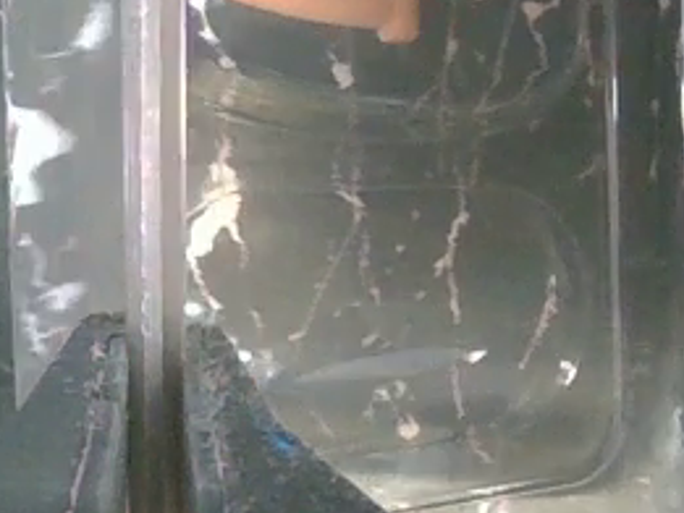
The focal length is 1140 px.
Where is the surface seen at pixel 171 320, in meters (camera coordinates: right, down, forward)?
(-0.019, 0.007, 0.124)

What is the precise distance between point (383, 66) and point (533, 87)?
4.4 cm

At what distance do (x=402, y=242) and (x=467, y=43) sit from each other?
0.060 metres

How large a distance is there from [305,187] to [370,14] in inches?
2.09

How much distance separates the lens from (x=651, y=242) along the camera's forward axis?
34.8 centimetres

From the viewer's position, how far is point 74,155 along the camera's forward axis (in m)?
0.313

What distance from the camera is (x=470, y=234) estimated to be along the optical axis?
1.102 feet

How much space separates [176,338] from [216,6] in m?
0.209

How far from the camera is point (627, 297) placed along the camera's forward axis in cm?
34.7

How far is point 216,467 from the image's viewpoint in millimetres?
94

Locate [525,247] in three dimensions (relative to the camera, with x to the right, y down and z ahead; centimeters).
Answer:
(5.2, -0.3, 34.0)

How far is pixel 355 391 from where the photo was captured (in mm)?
331

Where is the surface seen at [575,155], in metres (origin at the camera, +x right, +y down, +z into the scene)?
(0.066, -0.030, 0.342)

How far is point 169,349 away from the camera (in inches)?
4.85

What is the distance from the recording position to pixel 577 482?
345 millimetres

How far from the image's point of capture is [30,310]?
314 millimetres
